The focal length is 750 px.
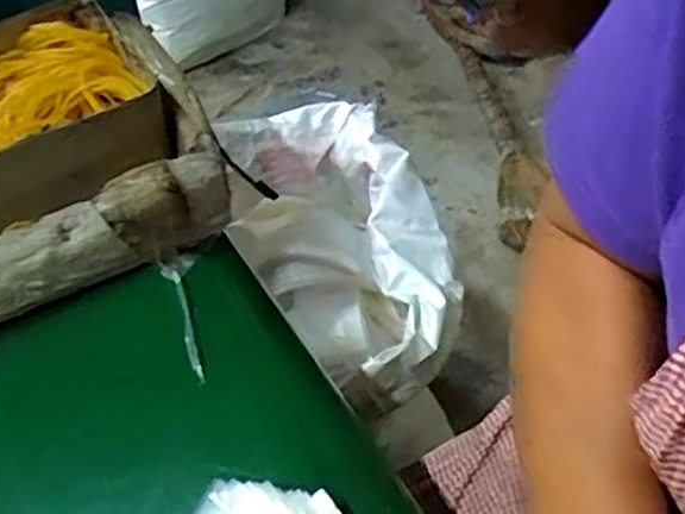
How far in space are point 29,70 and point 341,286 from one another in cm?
41.5

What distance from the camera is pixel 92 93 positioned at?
382 mm

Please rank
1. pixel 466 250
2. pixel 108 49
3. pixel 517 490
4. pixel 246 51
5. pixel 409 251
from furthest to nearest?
pixel 246 51
pixel 466 250
pixel 409 251
pixel 517 490
pixel 108 49

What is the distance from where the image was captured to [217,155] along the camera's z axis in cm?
39.3

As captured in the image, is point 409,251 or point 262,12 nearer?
point 409,251

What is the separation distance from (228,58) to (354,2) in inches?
12.38

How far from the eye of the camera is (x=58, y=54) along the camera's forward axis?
389 millimetres

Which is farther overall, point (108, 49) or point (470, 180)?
point (470, 180)

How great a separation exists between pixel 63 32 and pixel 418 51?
3.881 ft

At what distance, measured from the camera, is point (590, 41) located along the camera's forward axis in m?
0.332

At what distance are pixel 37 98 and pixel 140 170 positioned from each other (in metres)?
0.067

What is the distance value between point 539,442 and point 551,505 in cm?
2.6

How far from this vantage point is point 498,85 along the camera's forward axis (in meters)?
1.454

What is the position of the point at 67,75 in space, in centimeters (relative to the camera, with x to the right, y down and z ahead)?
(-14.3, -9.4, 38.3)

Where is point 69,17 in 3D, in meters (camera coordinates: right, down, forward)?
(-0.154, -0.135, 0.416)

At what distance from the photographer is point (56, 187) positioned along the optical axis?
378mm

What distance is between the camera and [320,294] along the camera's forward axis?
0.742 m

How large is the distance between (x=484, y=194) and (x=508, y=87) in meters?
0.250

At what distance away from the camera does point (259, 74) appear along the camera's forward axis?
151.4cm

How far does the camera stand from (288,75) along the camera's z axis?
4.943ft

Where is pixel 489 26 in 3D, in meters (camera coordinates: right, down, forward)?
(0.297, -0.466, 1.524)

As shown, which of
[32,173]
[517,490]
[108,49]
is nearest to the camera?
[32,173]

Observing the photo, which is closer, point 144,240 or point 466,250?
point 144,240
